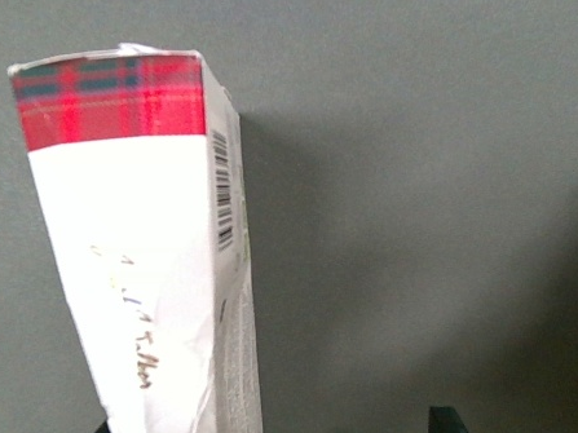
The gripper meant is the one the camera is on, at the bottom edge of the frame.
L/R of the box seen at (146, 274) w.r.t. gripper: Left
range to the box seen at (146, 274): 102 millimetres
